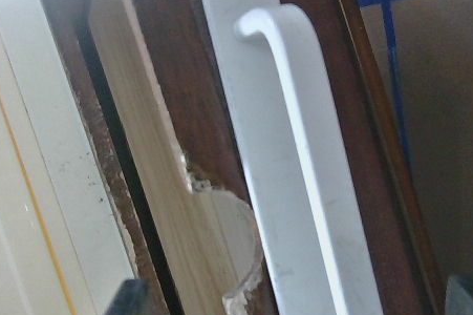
**Question:** Needed: the hand-frame displacement taking the fingertips to the white handle at <312, 279>. (Unit: inches)
**Answer:** Right: 0.2 in, then down: 0.3 in, then forward: 0.6 in.

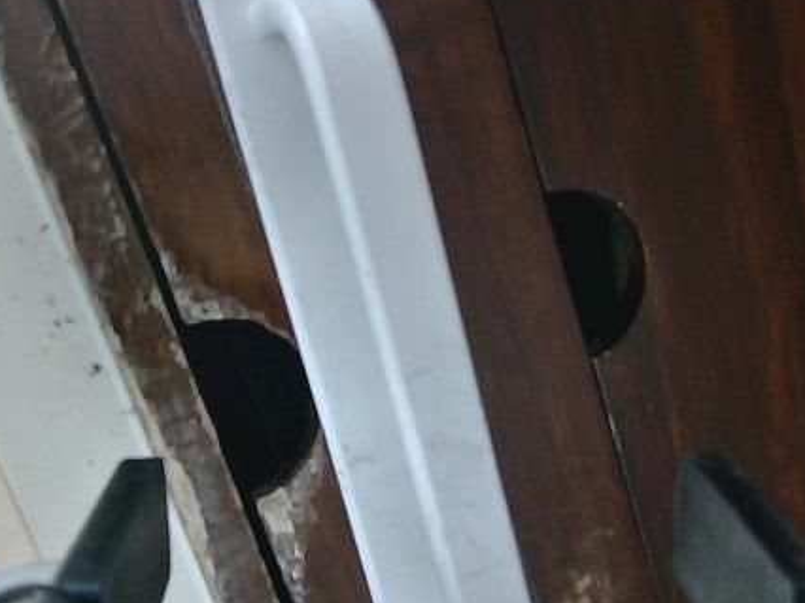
**Question:** Needed: the hand-frame displacement taking the fingertips to the white handle at <312, 82>.
1) left: 0.7 in, then down: 2.6 in, then back: 0.4 in
2) left: 0.7 in, then up: 2.6 in, then back: 0.4 in
**Answer:** 2

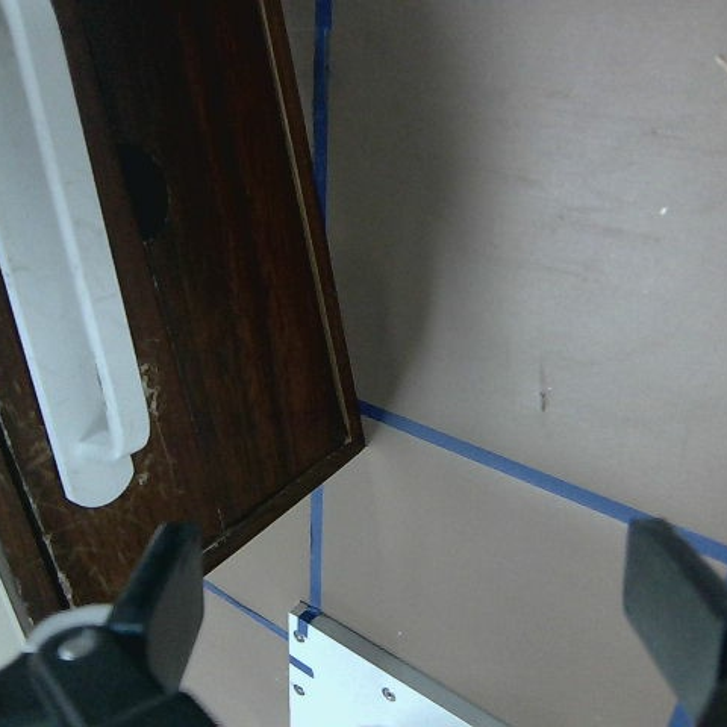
**Question:** Needed: the hand-frame displacement taking the fingertips to the white handle at <3, 52>.
1) right: 5.0 in, then up: 4.7 in, then forward: 3.4 in
2) left: 5.0 in, then up: 4.7 in, then forward: 3.4 in
3) left: 5.0 in, then down: 4.7 in, then forward: 3.4 in
4) right: 5.0 in, then down: 4.7 in, then forward: 3.4 in
**Answer:** 2

